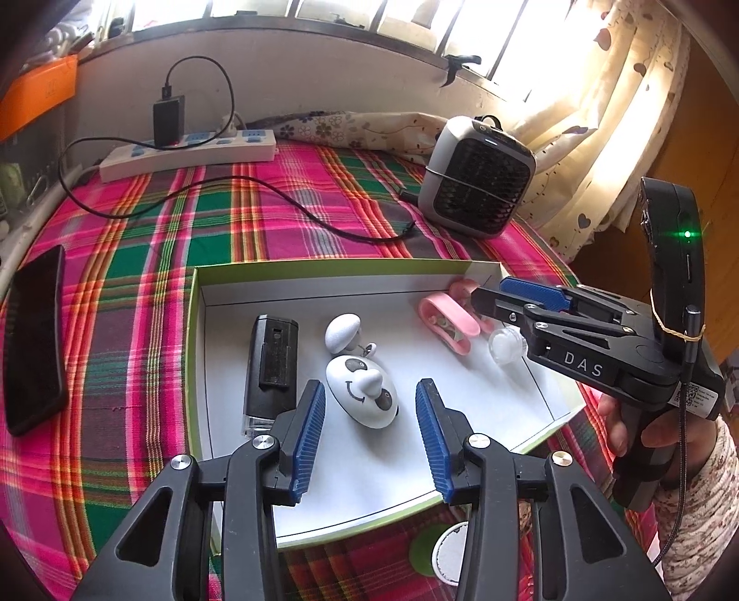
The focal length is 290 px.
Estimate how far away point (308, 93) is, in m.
0.360
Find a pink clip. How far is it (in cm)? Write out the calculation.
Location: (445, 318)
Endpoints: (424, 298), (470, 341)
Apparent span = sqrt((470 - 424)^2 + (341 - 298)^2) = 63 px
Real span ≈ 4.7 cm
Depth = focal length * real span / apparent span = 290 * 4.7 / 63 = 21.6 cm
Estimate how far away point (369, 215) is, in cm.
29.1
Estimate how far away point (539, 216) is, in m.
0.650
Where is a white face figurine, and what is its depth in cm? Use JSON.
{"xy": [360, 384], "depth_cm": 13.9}
